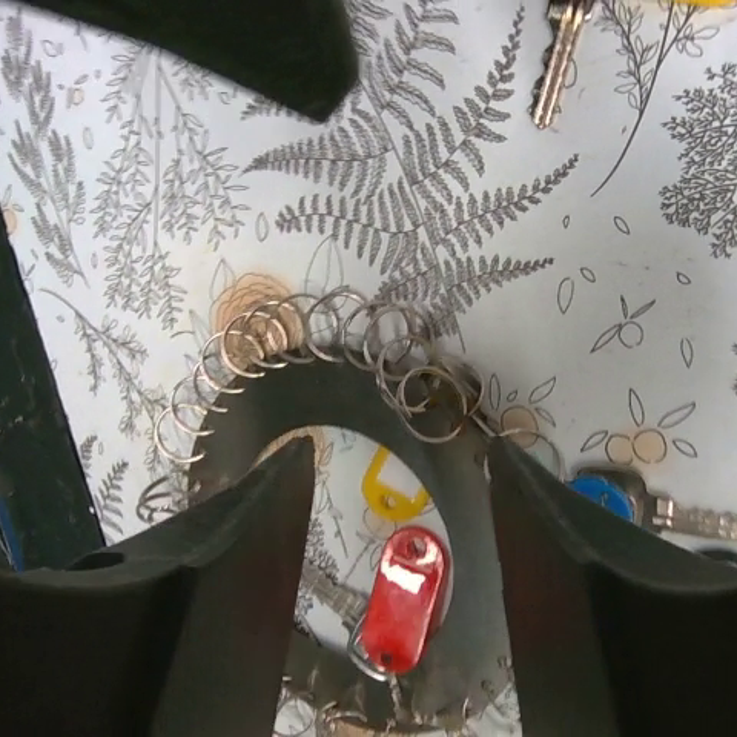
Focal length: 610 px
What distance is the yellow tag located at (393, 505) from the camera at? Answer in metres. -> 0.202
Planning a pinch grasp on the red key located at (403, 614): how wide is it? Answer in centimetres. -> 2.4
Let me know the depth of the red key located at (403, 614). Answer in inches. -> 7.8
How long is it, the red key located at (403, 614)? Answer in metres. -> 0.050
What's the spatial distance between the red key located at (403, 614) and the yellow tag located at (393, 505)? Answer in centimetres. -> 3.5
